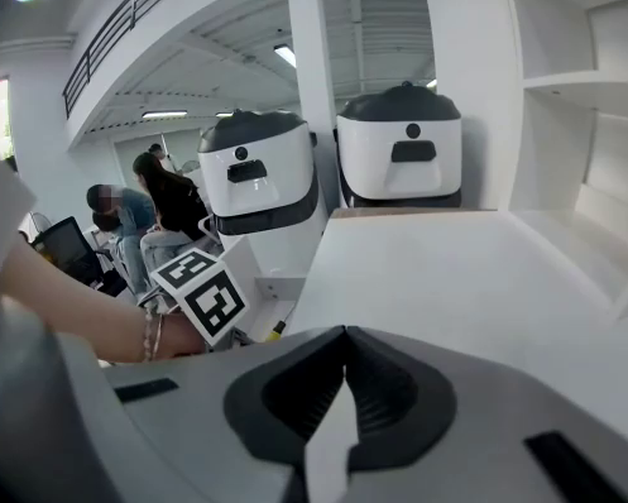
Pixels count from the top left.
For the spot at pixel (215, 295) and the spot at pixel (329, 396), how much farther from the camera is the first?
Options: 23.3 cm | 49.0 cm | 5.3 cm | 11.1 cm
11.1 cm
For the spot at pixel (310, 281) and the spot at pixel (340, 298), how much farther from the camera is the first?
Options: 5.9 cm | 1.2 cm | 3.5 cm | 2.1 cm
3.5 cm
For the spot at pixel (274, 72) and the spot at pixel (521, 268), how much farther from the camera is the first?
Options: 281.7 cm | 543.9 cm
281.7 cm
